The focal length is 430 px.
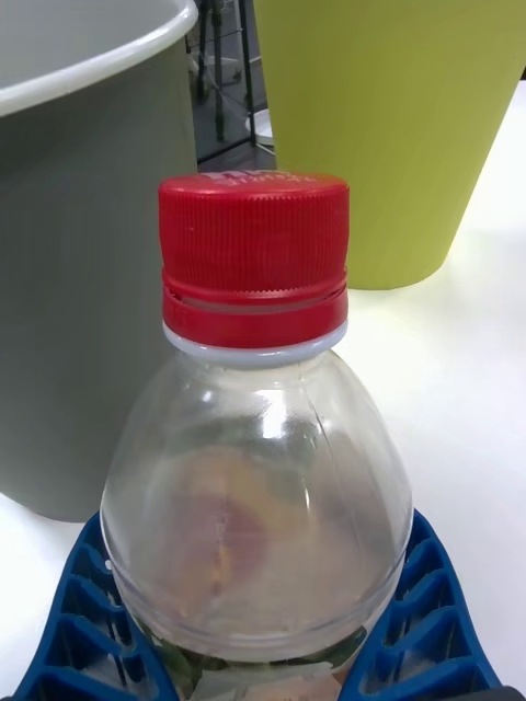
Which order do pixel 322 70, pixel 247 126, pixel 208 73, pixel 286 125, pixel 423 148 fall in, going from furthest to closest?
pixel 208 73
pixel 247 126
pixel 286 125
pixel 423 148
pixel 322 70

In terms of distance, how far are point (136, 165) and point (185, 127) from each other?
0.036 m

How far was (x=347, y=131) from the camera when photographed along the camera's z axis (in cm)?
28.2

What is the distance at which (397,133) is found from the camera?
27.4cm

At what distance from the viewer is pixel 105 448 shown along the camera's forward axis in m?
0.205

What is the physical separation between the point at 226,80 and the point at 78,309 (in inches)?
125.61

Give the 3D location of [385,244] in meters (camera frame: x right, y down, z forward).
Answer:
(0.100, -0.087, 0.346)

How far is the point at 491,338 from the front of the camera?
0.333m

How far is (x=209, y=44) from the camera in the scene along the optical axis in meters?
2.597

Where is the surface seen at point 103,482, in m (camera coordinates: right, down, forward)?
(-0.084, 0.069, 0.227)

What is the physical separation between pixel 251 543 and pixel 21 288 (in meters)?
0.097

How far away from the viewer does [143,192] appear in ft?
0.457

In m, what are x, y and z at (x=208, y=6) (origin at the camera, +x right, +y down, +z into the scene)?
(-0.288, -1.900, 2.334)

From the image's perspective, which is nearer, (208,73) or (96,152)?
(96,152)

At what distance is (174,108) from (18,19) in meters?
0.155

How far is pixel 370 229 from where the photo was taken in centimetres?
33.6

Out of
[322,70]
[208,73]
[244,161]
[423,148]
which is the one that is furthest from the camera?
[208,73]

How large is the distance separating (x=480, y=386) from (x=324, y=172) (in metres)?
0.190

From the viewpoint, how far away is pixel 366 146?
0.935ft

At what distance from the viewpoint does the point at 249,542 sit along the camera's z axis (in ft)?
0.293

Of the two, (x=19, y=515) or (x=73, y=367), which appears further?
(x=19, y=515)

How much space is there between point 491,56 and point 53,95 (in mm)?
258

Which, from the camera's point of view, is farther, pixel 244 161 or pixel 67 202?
pixel 244 161
